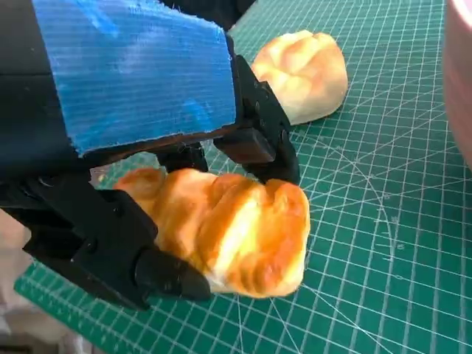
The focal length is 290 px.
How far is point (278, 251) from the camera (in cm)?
11.5
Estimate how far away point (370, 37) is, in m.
0.275
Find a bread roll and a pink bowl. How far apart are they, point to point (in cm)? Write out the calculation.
Bread roll: at (302, 66), depth: about 19.7 cm
Pink bowl: at (458, 40), depth: about 10.2 cm
Difference across the image: about 4.3 cm
Depth difference = 19.7 - 10.2 = 9.5 cm
Straight-line distance = sqrt(difference across the image^2 + depth difference^2) = sqrt(4.3^2 + 9.5^2) = 10.4 cm
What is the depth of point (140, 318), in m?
0.155
